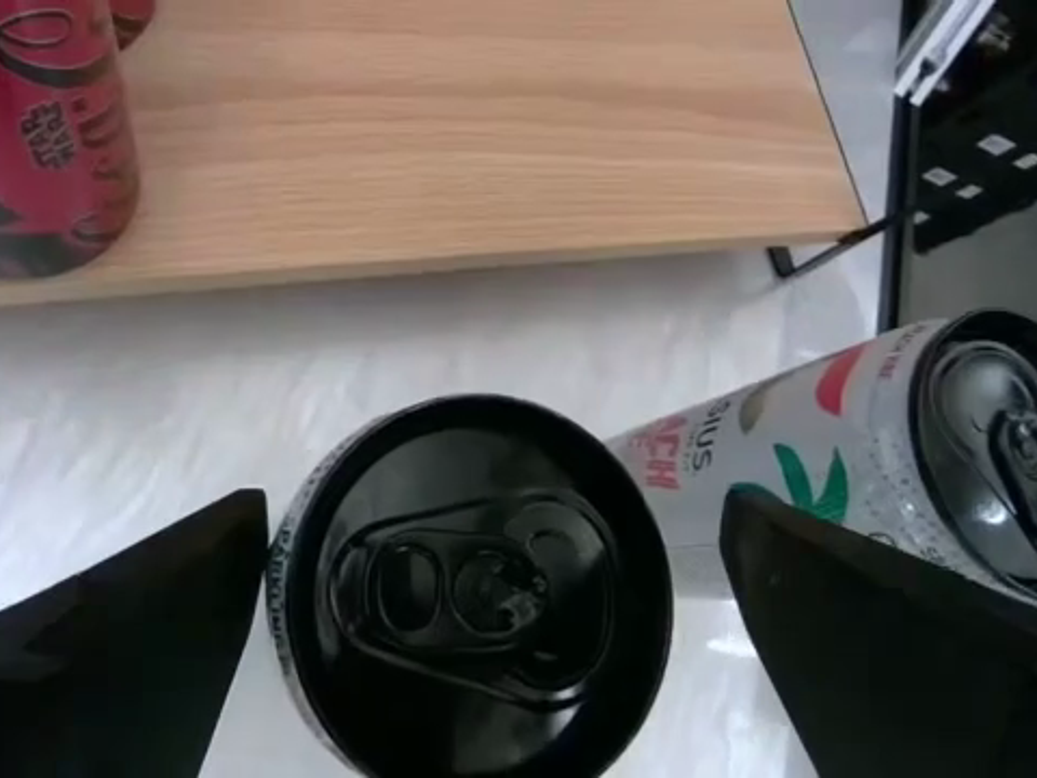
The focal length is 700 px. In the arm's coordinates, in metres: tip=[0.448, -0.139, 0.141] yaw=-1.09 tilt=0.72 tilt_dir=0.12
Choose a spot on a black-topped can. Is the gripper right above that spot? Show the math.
Black-topped can: at (467, 584)
Going straight down, the gripper lands at: (489, 517)
Offset right in the picture ≈ -0.009 m
Offset up in the picture ≈ -0.010 m
Picture right, in the arm's axes = (cos(yaw), sin(yaw)) = (cos(-1.09), sin(-1.09)) = (0.462, -0.887)
Picture up, in the arm's axes = (-sin(yaw), cos(yaw)) = (0.887, 0.462)
Move = offset right × picture right + offset up × picture up = -0.009 × (0.462, -0.887) + (-0.010) × (0.887, 0.462) = (-0.013, 0.003) m
New position = tip + move = (0.448, -0.139) + (-0.013, 0.003) = (0.435, -0.136) m
Length of the move = √((-0.013)² + 0.003²) = 0.013 m
Lined up (within 0.02 m)? 0.013 < 0.02, so yes
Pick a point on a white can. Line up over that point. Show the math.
White can: at (906, 457)
Going straight down, the gripper lands at: (489, 517)
Offset right in the picture ≈ 0.073 m
Offset up in the picture ≈ 0.012 m
Picture right, in the arm's axes = (cos(yaw), sin(yaw)) = (cos(-1.09), sin(-1.09)) = (0.462, -0.887)
Picture up, in the arm's axes = (-sin(yaw), cos(yaw)) = (0.887, 0.462)
Move = offset right × picture right + offset up × picture up = 0.073 × (0.462, -0.887) + 0.012 × (0.887, 0.462) = (0.044, -0.059) m
New position = tip + move = (0.448, -0.139) + (0.044, -0.059) = (0.492, -0.198) m
Length of the move = √(0.044² + (-0.059)²) = 0.074 m
Lined up before moving (within 0.02 m)? 0.074 ≥ 0.02, so no
